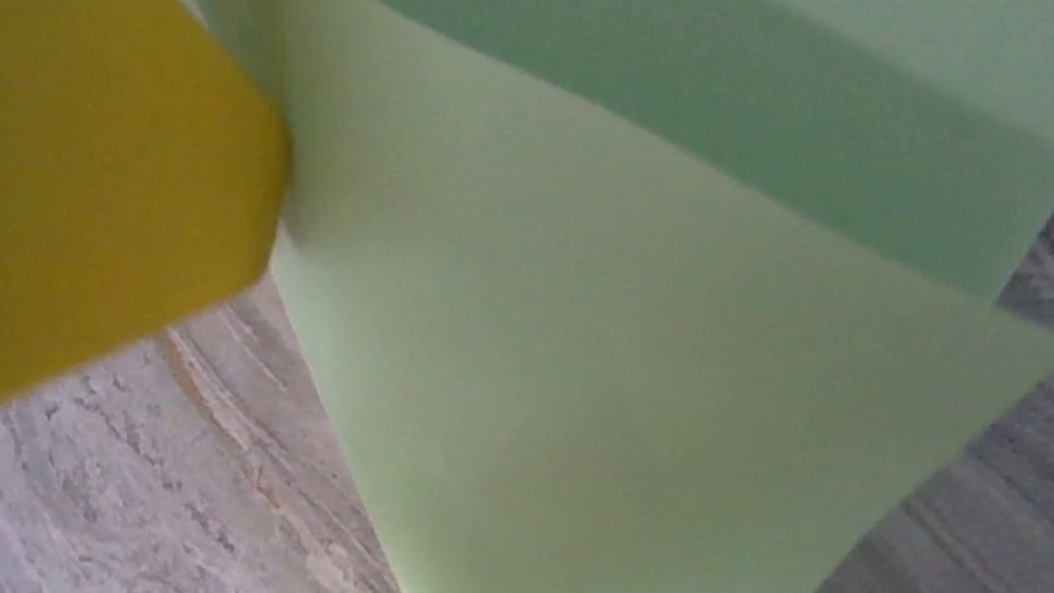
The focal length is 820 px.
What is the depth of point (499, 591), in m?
0.092
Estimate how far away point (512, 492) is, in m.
0.088
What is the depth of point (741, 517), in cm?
7.9
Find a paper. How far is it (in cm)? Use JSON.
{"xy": [626, 396], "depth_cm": 8.1}
